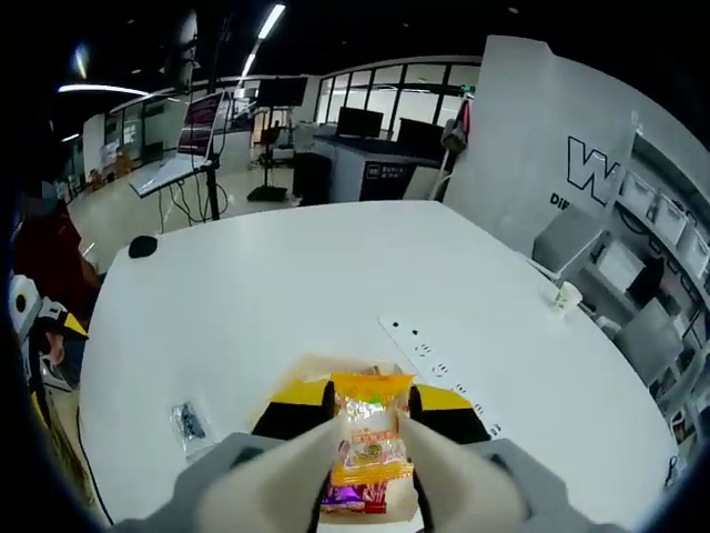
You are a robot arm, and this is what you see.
> closer to camera: the point at <204, 160> or the point at <341, 282>?
point at <341, 282>
> nearer the camera? the point at <253, 173> or the point at <499, 207>
point at <499, 207>
> Which of the point at <201, 386> and the point at <325, 249> is the camera farther from?
point at <325, 249>
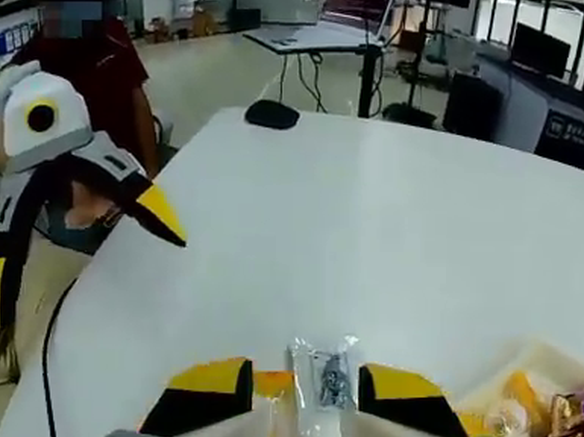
> closer to camera: the point at <284, 246> or the point at <288, 304>?
point at <288, 304>
> nearer the camera? the point at <128, 279> or the point at <442, 67>
point at <128, 279>
